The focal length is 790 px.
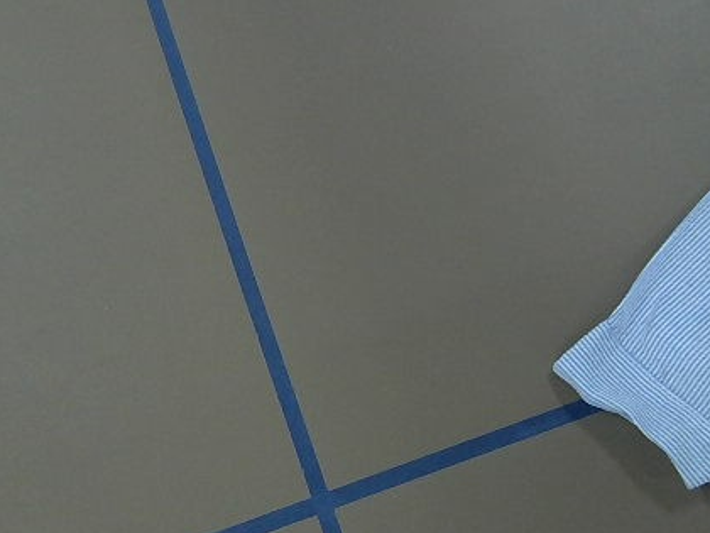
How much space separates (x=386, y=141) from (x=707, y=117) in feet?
0.621

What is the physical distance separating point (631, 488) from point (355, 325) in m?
0.175

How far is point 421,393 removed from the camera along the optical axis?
1.452 feet

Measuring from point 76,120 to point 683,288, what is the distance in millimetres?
379

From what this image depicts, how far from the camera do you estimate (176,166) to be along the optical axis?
19.22 inches

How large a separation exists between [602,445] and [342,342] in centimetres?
15.5

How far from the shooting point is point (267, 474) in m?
0.438

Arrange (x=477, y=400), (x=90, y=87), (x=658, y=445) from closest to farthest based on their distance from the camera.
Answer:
1. (x=658, y=445)
2. (x=477, y=400)
3. (x=90, y=87)

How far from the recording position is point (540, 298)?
17.75 inches

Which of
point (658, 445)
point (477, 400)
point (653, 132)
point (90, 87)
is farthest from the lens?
point (90, 87)

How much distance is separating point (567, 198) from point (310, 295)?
161 mm

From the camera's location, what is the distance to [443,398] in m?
0.441

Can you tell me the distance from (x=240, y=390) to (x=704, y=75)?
33.1 centimetres

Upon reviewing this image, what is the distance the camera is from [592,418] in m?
0.432

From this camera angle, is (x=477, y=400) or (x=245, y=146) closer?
(x=477, y=400)

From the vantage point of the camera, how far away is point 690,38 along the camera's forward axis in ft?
1.582

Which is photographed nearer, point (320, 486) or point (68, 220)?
point (320, 486)

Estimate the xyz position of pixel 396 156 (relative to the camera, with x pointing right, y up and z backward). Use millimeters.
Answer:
(25, 66, -478)

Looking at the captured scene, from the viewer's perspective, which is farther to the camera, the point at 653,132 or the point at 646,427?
the point at 653,132

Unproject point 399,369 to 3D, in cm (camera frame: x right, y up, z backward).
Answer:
(2.6, -5.9, -44.7)

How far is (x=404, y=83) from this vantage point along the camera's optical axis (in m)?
0.489

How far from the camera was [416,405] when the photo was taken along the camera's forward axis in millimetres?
441

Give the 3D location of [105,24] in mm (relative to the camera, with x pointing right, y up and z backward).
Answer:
(-162, 157, -516)
